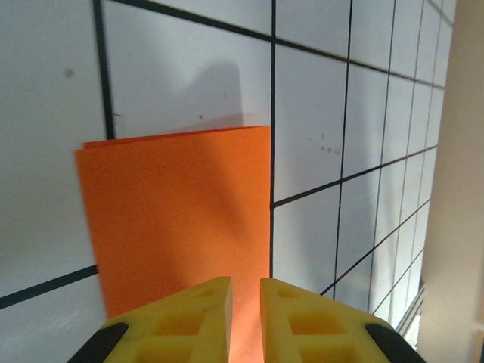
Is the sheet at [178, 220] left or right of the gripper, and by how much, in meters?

Left: 0.030 m

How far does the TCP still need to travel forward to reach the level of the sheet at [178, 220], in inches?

Approximately 1.7 in

